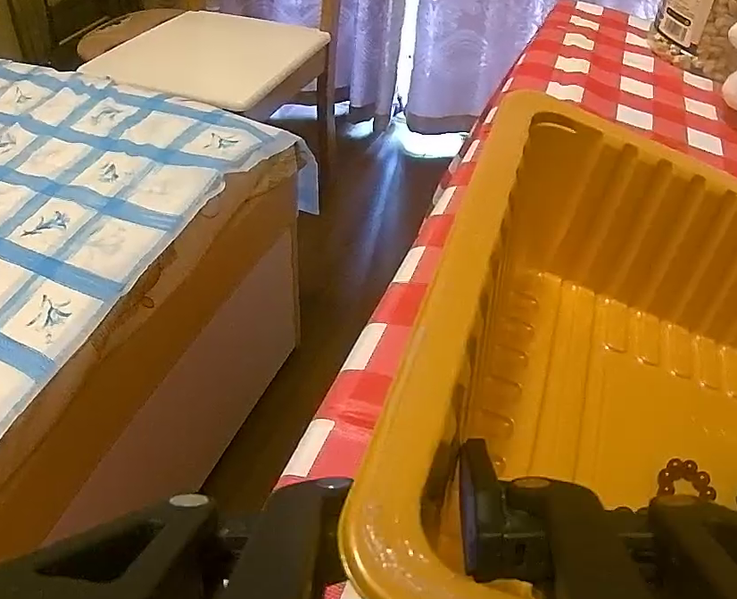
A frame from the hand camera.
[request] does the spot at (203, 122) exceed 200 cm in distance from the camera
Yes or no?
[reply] No.
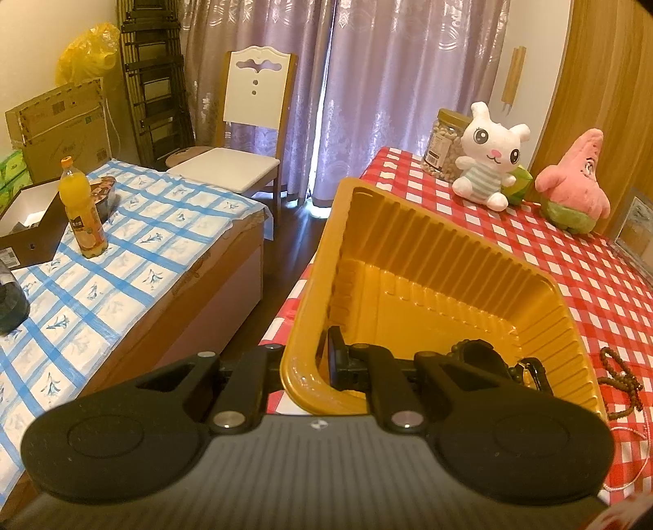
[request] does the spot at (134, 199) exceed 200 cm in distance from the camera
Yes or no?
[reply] No.
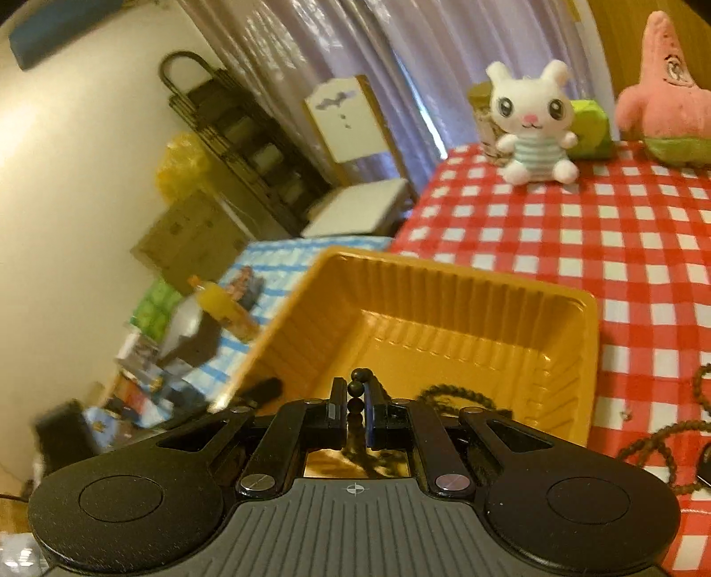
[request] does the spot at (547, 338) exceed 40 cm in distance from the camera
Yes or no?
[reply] No.
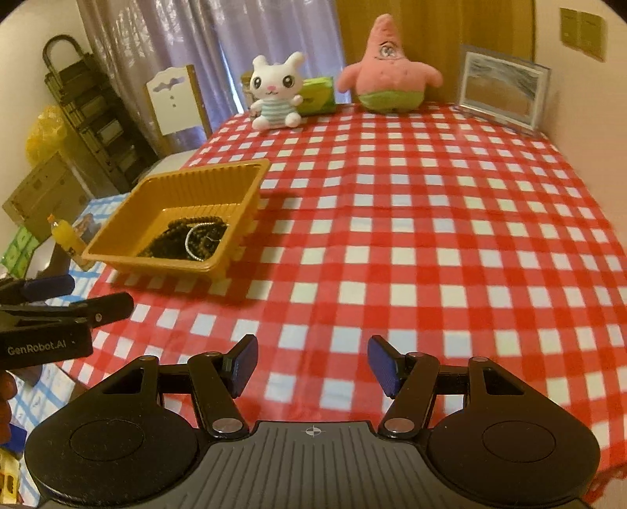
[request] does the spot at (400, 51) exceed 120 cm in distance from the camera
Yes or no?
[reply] No.
